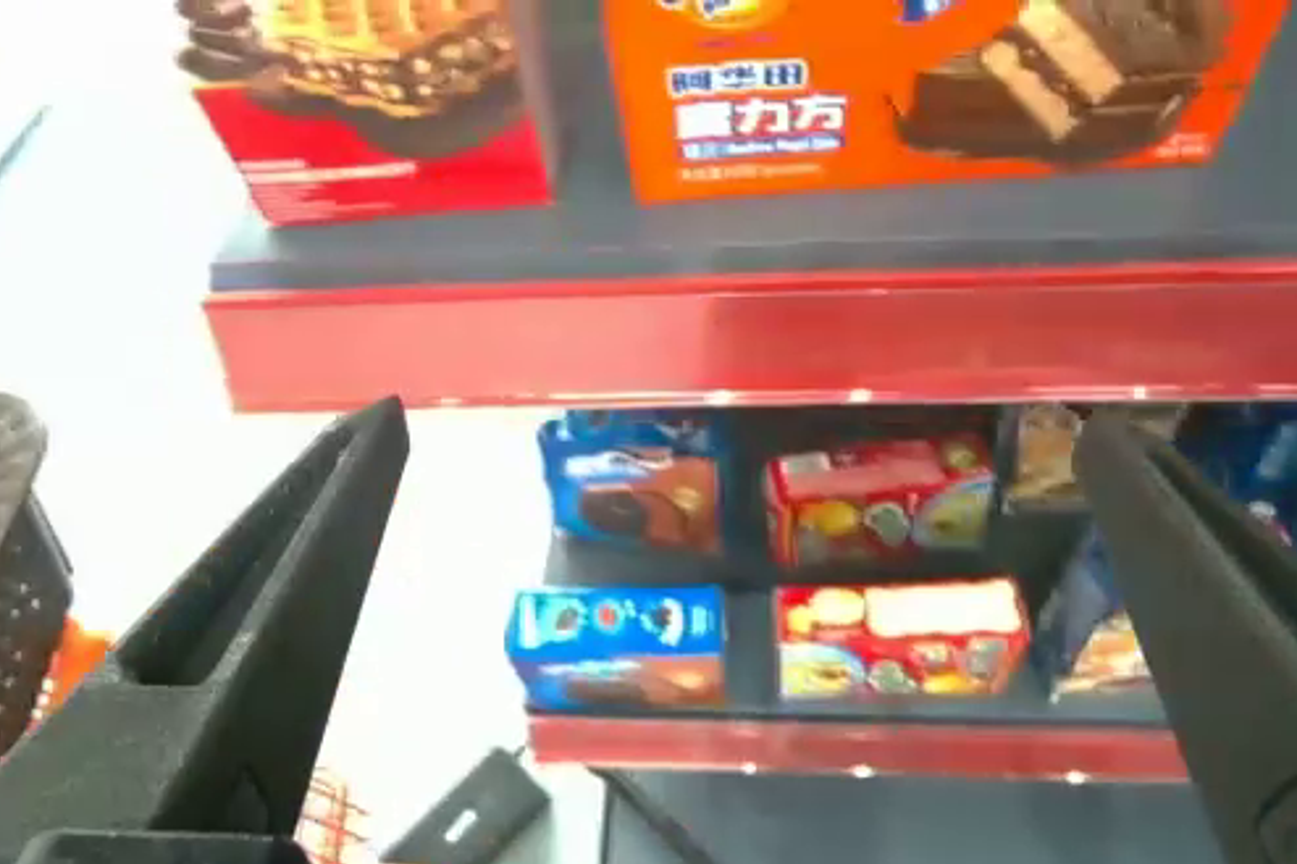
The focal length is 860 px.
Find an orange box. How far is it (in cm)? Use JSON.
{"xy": [786, 93], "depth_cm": 24.0}
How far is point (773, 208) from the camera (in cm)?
26.2
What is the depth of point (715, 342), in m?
0.262
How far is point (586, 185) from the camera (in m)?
0.279
